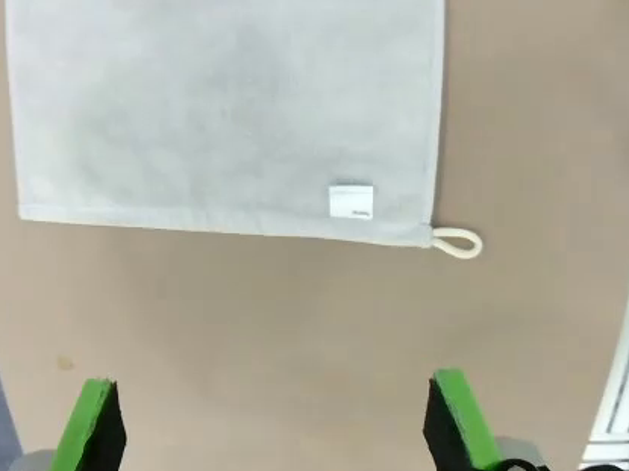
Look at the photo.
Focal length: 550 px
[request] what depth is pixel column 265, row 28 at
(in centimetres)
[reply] 36.4 centimetres
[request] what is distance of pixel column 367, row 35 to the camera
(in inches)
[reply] 13.9 inches
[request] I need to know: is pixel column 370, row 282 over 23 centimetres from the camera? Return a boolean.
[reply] true
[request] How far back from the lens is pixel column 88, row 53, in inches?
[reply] 15.4 inches
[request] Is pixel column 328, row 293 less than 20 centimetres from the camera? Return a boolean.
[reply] false
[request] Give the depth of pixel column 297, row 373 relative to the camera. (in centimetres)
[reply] 44.5 centimetres
